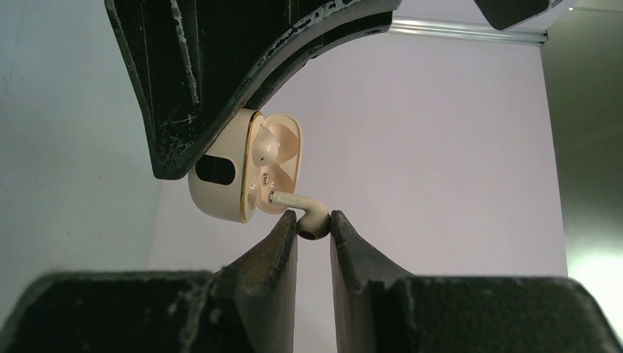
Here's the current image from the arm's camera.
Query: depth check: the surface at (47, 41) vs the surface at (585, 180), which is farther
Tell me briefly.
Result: The surface at (585, 180) is more distant.
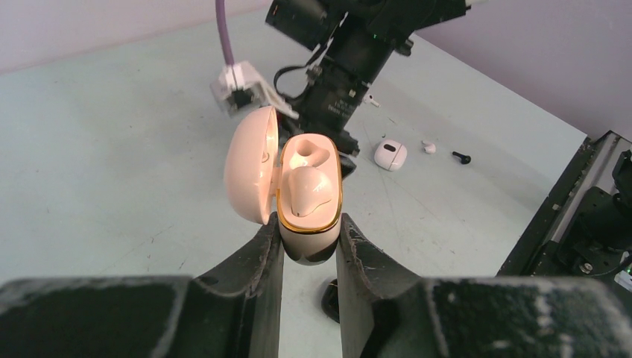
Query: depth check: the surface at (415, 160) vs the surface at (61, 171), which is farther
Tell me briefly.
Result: The surface at (415, 160) is more distant.
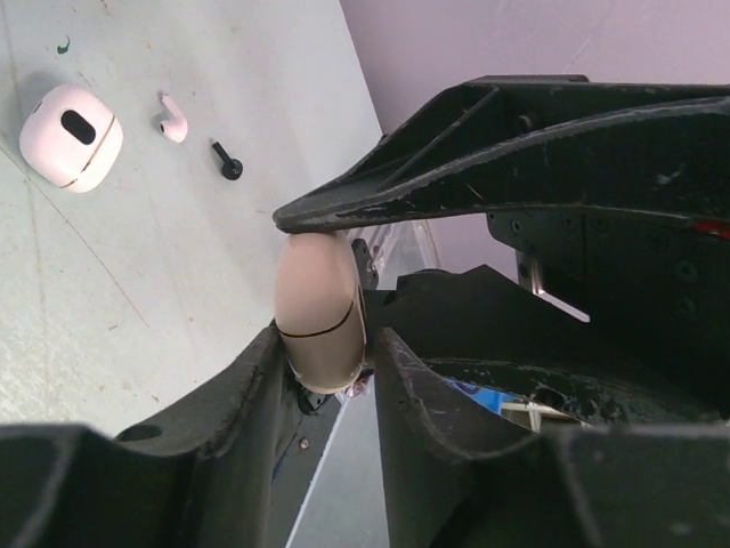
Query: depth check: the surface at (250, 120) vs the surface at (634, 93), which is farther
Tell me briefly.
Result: The surface at (250, 120) is more distant.
